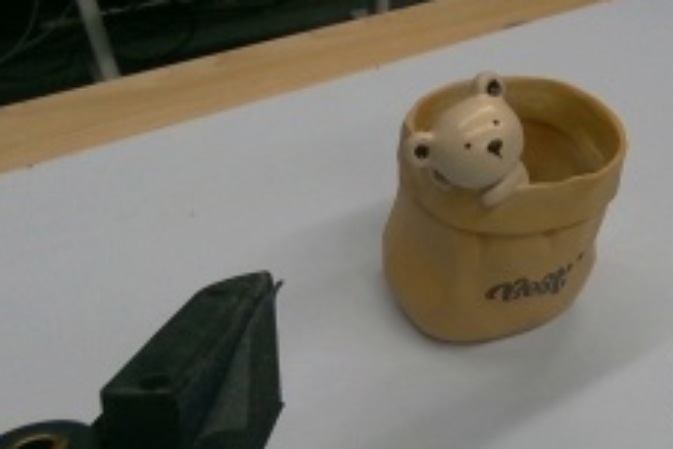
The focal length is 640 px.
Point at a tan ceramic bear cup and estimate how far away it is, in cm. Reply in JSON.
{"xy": [504, 206], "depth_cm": 20.2}
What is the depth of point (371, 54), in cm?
44.4
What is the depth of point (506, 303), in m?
0.235
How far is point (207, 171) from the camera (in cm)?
32.0
